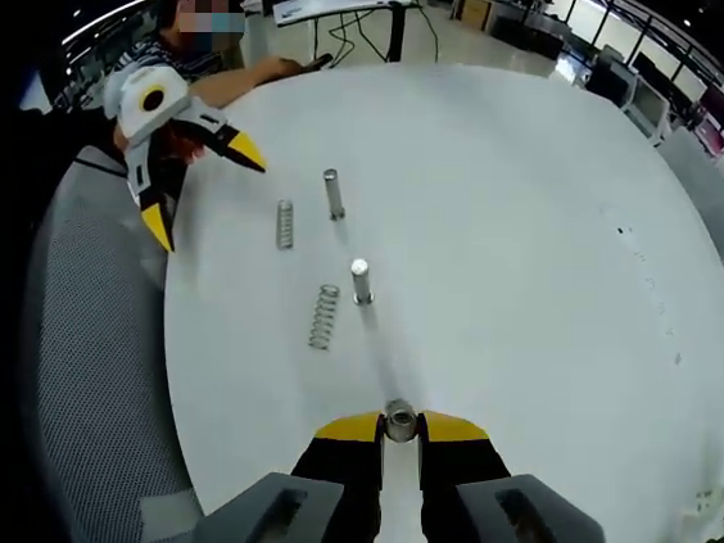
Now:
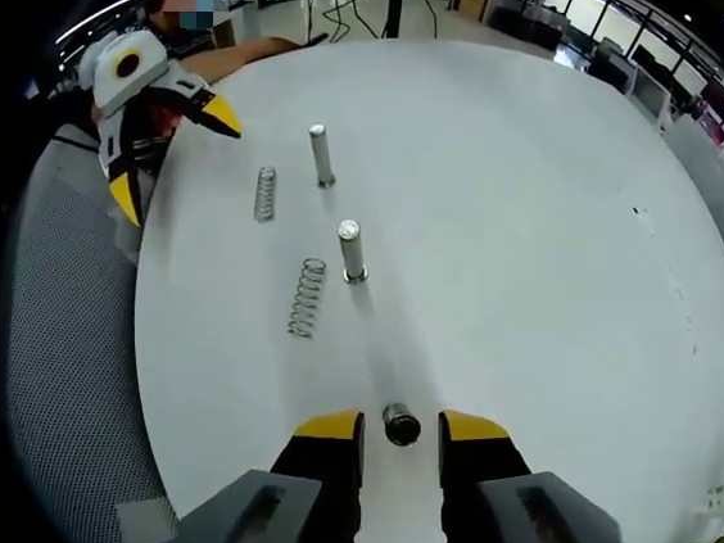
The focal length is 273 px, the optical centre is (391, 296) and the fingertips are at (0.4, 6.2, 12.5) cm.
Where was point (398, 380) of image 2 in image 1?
[400, 387]
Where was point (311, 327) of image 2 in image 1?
[327, 341]
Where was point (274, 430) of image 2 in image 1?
[293, 433]
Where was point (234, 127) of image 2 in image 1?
[258, 162]
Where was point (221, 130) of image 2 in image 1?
[246, 164]
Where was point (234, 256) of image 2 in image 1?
[258, 279]
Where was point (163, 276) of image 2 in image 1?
[192, 295]
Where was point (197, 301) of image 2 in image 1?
[225, 318]
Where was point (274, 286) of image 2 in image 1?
[293, 307]
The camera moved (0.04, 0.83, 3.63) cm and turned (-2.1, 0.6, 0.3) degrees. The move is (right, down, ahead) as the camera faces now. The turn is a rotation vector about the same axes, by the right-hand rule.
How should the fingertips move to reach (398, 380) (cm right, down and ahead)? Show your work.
Match in image 1: (400, 387)
Lens distortion: small
Without the rotation = (400, 387) rotated by (2.1, -0.6, -0.3) degrees = (397, 376)
Shift in y = 376 - 380 = -4 px, too small to triangulate
Depth: about 16.6 cm
Right of the camera: about 0.4 cm
Down from the camera: about 5.3 cm
Offset = (right, down, depth) - fingertips = (0.4, 5.3, 16.6) - (0.4, 6.2, 12.5) = (0.0, -0.9, 4.1) cm
Between the fingers? no
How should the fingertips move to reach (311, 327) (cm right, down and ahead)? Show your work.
Match in image 1: (327, 341)
Lens distortion: small
Without the rotation = (327, 341) rotated by (2.1, -0.6, -0.3) degrees = (325, 331)
Shift in x = 325 - 311 = 14 px
Pixels from centre = 325 - 391 = -66 px
Depth = (focal length * move right - pixels from centre * move ahead) / shift = (273 * 0.04 - (-66) * 3.63) / 14 = (10.92 - (-239.58)) / 14 = 250.5 / 14 = 17.9 cm
Right of the camera: about -5.5 cm
Down from the camera: about 2.1 cm
Offset = (right, down, depth) - fingertips = (-5.5, 2.1, 17.9) - (0.4, 6.2, 12.5) = (-5.9, -4.1, 5.4) cm
Between the fingers? no
